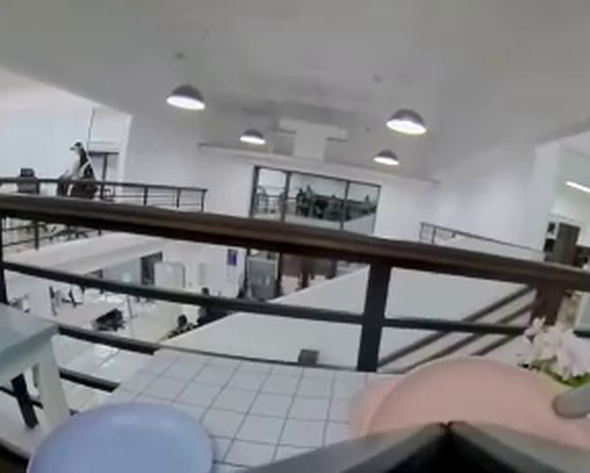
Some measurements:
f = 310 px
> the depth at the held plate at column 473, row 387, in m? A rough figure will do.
about 0.24 meters
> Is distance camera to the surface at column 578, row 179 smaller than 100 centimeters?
nope
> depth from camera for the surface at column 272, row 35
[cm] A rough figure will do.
about 430 centimeters
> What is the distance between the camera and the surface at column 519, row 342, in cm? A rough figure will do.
about 200 centimeters
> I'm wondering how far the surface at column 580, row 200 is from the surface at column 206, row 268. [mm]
about 7790 millimeters
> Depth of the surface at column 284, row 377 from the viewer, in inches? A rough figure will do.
about 24 inches
